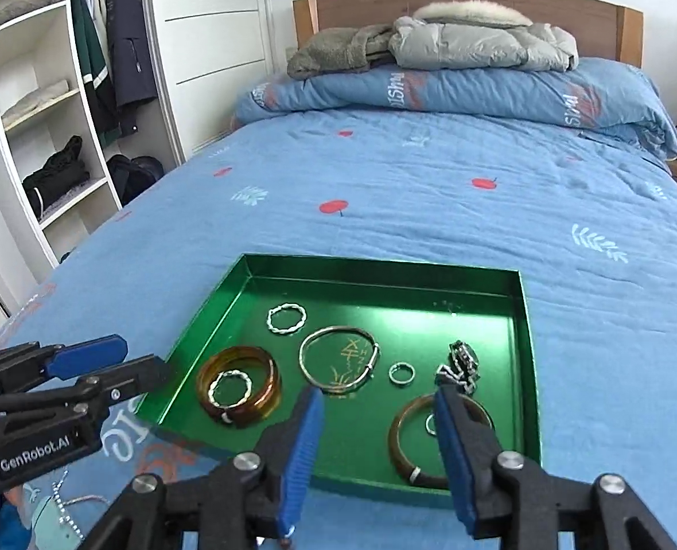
Query: closer to camera: pixel (199, 197) or pixel (131, 434)?
Result: Pixel (131, 434).
Query: closer to camera: pixel (615, 445) or pixel (380, 38)?
Result: Pixel (615, 445).
Query: closer to camera: pixel (564, 437) or pixel (338, 179)?
Result: Pixel (564, 437).
Query: Give me the depth of pixel (609, 42). Round it.
Result: 86 centimetres.
Query: What is the distance between pixel (564, 437) and pixel (338, 179), measured point to point? Round it.
Result: 54 centimetres.
